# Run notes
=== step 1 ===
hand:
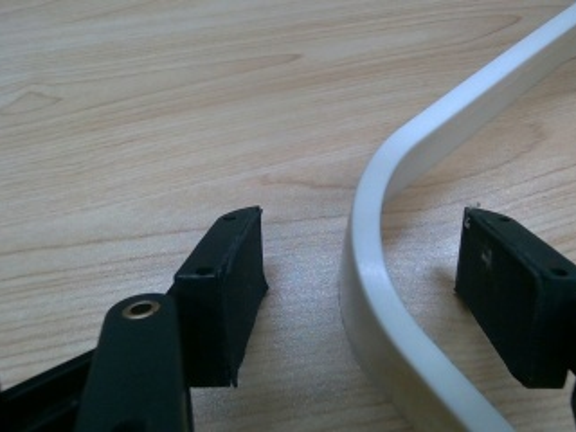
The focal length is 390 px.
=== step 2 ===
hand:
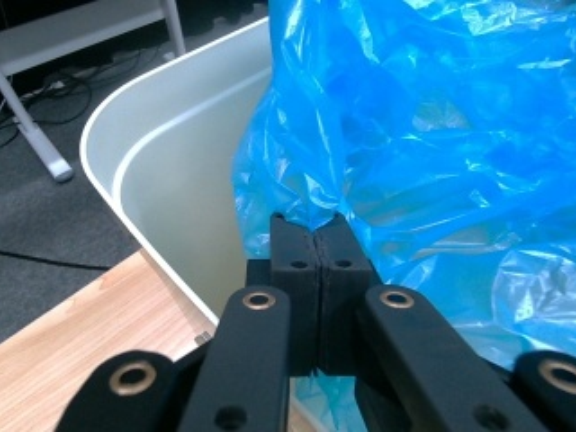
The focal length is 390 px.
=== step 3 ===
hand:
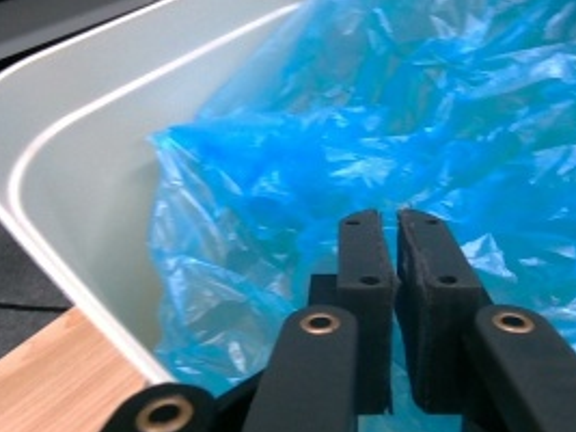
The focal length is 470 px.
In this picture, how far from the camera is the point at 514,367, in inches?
around 2.3 inches
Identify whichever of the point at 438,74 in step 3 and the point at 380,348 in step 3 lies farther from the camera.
the point at 438,74 in step 3
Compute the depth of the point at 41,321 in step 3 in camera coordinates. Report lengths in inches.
around 46.6 inches
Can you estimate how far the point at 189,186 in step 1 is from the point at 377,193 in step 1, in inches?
around 2.7 inches
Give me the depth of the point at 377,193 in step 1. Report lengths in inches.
around 3.1 inches
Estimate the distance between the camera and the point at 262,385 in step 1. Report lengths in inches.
around 3.8 inches
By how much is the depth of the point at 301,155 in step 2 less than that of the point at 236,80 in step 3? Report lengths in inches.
3.8 inches
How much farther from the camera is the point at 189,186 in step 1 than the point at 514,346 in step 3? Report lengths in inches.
2.6 inches
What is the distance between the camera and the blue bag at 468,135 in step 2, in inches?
around 6.8 inches
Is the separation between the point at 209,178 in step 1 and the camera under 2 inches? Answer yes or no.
no
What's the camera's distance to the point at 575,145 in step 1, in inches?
around 4.9 inches
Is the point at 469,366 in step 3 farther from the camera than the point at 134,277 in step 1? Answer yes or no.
no
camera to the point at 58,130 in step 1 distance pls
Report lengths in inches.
around 5.7 inches
